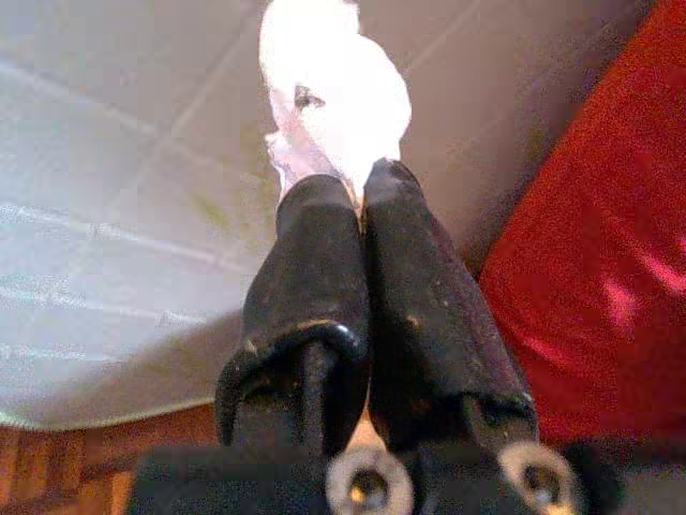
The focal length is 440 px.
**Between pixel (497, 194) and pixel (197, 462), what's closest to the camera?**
pixel (197, 462)

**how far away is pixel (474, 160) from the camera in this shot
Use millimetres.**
319 millimeters

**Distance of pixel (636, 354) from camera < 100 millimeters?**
no

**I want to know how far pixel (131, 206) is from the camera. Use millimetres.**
285 millimeters

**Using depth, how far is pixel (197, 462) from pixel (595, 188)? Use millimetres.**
302 millimeters

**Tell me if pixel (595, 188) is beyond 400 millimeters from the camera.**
no

